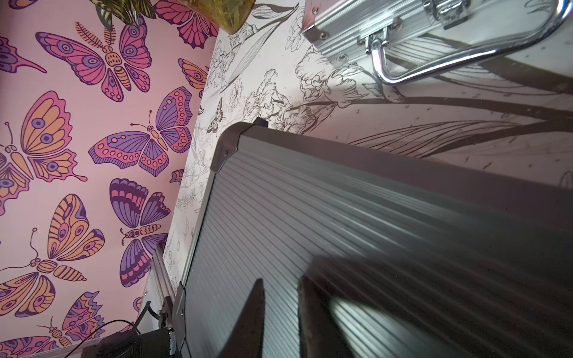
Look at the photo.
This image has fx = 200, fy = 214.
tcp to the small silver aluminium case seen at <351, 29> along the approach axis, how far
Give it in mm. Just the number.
144
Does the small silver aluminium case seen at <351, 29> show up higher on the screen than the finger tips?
Yes.
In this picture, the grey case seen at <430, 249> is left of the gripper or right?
right
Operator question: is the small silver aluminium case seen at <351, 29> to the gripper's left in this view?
No.
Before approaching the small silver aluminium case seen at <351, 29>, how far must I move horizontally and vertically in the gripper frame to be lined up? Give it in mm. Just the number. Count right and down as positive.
[58, -116]
